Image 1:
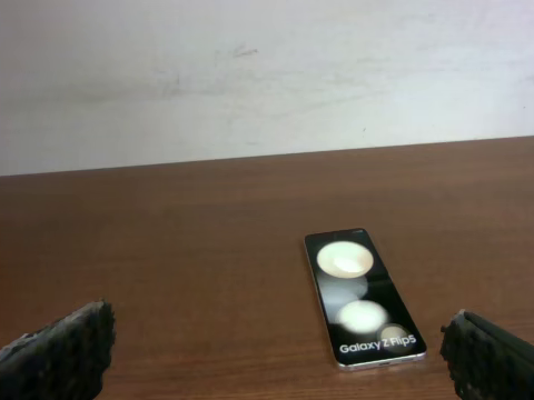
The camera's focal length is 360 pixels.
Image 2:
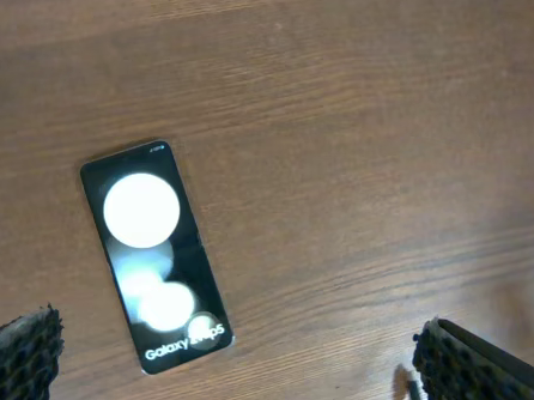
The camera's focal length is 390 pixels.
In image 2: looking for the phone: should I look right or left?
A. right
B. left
B.
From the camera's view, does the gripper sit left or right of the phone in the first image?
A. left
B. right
A.
